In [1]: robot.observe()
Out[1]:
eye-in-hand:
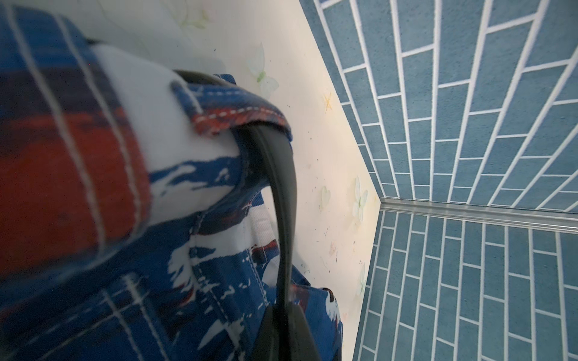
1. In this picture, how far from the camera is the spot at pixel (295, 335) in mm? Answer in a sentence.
It's roughly 69 millimetres from the lens.
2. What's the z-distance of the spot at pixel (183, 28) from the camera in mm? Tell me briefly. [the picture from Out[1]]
133 millimetres from the camera.
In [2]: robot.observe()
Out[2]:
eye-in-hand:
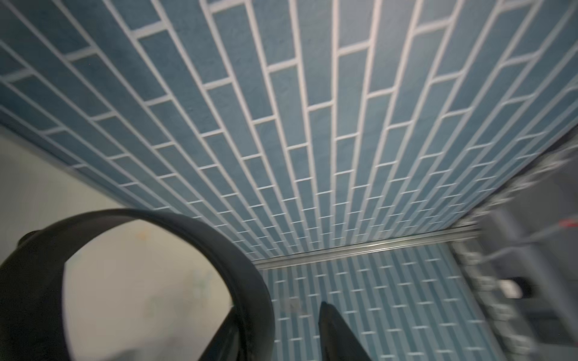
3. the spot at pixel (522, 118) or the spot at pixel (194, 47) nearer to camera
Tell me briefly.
The spot at pixel (194, 47), I think.
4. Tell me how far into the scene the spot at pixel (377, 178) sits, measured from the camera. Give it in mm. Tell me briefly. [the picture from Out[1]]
547 millimetres, roughly.
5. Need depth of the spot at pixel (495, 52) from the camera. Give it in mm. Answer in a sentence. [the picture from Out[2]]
The depth is 232 millimetres.
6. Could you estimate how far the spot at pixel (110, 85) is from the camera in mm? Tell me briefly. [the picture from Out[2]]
About 240 millimetres from the camera.
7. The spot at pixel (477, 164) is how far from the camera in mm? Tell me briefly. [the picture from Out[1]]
Around 392 millimetres.
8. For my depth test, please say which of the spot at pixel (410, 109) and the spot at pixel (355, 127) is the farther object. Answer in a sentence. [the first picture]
The spot at pixel (355, 127) is the farther one.
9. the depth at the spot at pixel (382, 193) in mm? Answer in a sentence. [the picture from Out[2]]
I'd estimate 475 millimetres.
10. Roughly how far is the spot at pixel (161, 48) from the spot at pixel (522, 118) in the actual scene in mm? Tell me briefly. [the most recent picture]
Somewhere around 508 millimetres.
